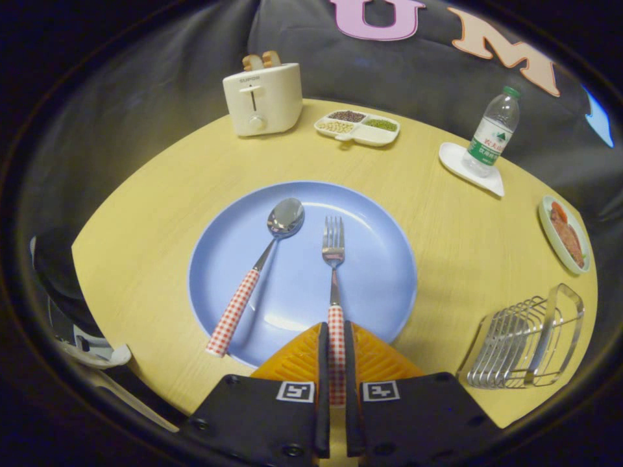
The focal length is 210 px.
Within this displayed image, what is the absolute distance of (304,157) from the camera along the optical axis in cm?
32.4

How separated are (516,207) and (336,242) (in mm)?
342

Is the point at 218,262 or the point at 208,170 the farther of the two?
the point at 208,170

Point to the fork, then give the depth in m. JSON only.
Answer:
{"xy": [333, 259], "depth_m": 0.199}

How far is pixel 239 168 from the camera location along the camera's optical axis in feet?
1.046

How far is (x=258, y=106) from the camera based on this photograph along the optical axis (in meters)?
0.306

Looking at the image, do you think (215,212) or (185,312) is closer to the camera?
(185,312)

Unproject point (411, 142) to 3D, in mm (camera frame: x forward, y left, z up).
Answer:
(349, -188, 210)

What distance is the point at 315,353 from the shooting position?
0.100m

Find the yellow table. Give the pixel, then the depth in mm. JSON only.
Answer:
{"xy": [458, 246], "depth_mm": 214}

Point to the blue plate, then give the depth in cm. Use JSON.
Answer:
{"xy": [373, 214], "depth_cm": 21.6}

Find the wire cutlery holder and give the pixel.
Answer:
(529, 340)

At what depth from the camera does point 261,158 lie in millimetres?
331

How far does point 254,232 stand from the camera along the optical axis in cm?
22.2

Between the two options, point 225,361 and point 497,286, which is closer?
point 225,361

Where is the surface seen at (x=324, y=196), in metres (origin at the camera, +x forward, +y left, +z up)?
(0.240, -0.015, 0.048)

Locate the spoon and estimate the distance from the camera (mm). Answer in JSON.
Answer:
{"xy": [263, 259], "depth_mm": 196}

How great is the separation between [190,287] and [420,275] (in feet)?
0.741

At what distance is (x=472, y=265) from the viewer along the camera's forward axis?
0.647ft

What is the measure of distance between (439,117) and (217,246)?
0.622 metres

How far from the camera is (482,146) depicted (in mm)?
242

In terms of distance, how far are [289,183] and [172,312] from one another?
0.711ft
